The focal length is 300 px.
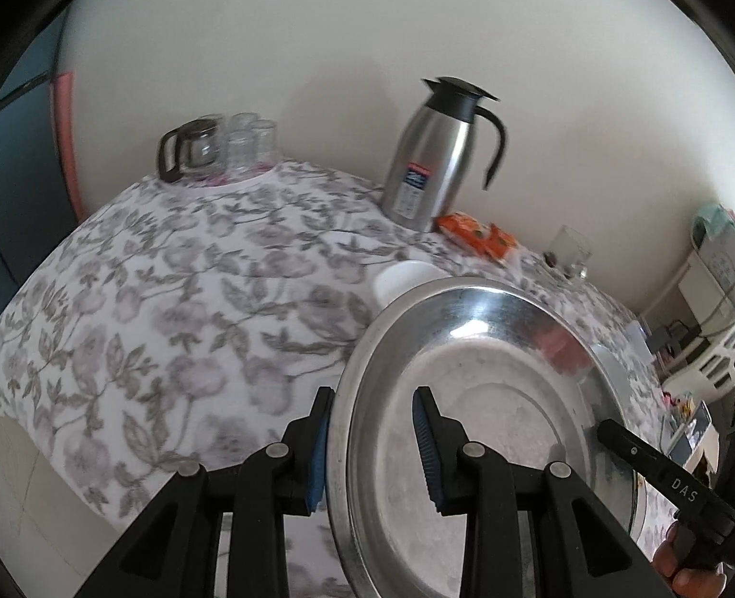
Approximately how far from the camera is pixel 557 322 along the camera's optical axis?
0.178 meters

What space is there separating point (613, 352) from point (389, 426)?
57.6 cm

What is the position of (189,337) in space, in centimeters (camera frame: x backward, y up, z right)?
(-27.3, -3.8, -19.2)

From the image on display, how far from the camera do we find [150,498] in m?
0.156

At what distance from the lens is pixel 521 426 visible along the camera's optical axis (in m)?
0.156

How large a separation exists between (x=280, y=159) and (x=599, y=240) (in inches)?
30.20

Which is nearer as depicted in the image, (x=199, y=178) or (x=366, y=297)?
(x=366, y=297)

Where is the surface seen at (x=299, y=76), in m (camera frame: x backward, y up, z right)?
(-0.490, 0.485, -0.148)

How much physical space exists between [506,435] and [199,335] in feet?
0.979

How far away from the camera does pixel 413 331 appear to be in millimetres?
149

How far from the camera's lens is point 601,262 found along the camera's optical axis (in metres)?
0.578

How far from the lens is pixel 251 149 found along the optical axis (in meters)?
0.480

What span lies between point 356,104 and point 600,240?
2.120 ft

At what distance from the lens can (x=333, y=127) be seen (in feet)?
1.847

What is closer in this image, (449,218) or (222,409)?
(222,409)

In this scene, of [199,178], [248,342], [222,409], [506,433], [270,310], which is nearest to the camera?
[506,433]

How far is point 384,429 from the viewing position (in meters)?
0.133
